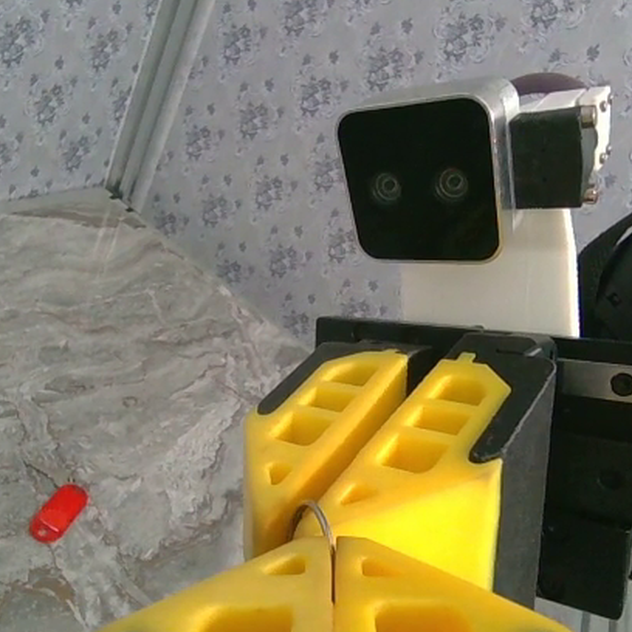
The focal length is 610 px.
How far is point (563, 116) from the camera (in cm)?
13.8
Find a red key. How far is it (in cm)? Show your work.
Location: (68, 501)
Endpoints: (36, 540), (79, 487)
Apparent size = √((79 − 36)² + (540 − 487)²) = 68 px
True size ≈ 4.5 cm
Distance = focal length × true size ÷ apparent size = 610 × 4.5 ÷ 68 = 40.4 cm
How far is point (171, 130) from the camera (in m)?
0.789
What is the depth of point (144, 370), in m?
0.562
